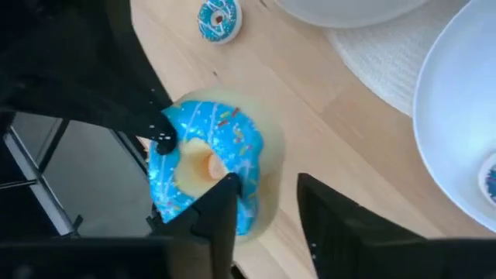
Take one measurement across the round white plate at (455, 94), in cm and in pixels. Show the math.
Physical span ≈ 13.0 cm
Opposite edges: (454, 17), (454, 202)
Span in the image = 202 - 17 = 185 px
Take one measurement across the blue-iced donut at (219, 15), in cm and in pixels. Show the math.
Physical span ≈ 4.6 cm
Opposite edges: (198, 21), (241, 21)
Span in the image = 241 - 198 = 43 px
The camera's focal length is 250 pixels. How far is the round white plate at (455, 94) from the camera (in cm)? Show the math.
Distance from the camera = focal length × physical span / span in the image = 250 × 13.0 / 185 = 17.6 cm
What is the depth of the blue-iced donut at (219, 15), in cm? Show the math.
Distance from the camera = focal length × physical span / span in the image = 250 × 4.6 / 43 = 26.7 cm
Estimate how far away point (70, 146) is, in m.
1.76
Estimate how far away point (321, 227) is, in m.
0.07
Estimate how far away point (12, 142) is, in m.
2.09
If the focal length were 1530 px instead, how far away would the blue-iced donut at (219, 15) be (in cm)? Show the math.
Distance from the camera = focal length × physical span / span in the image = 1530 × 4.6 / 43 = 163.7 cm
